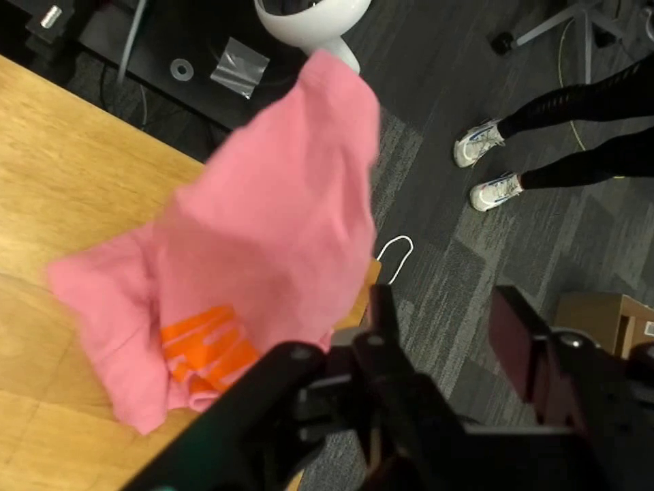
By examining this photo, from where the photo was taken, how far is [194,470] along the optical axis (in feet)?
0.277

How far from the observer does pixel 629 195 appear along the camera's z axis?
2.052m

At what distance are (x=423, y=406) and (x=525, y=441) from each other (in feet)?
0.066

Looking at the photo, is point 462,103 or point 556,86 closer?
point 462,103

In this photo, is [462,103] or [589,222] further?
[589,222]

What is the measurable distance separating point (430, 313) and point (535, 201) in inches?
24.27

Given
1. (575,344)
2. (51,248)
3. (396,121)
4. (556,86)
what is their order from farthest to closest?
(556,86) > (396,121) > (51,248) > (575,344)

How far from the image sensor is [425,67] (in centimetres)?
156.8

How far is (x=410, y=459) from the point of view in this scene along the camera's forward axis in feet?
0.261

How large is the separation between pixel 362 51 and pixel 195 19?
1120 mm

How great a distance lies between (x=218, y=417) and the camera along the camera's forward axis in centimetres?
9.8

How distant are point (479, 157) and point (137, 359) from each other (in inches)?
55.35

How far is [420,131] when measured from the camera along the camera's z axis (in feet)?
5.115

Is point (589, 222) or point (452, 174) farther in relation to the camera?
point (589, 222)

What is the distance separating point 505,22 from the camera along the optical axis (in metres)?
1.713

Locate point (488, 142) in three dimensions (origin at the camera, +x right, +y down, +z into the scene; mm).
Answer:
(507, -323, 1549)

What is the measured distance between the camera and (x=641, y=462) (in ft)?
0.244

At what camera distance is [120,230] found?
41.0 centimetres

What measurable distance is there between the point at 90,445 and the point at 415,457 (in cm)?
39.4

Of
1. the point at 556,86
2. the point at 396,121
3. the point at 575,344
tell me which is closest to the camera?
the point at 575,344

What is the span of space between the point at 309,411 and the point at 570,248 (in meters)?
1.989

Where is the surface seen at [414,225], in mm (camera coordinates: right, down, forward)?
(273, -63, 1541)

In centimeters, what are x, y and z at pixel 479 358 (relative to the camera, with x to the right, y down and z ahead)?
(51.0, 37.6, 163.8)
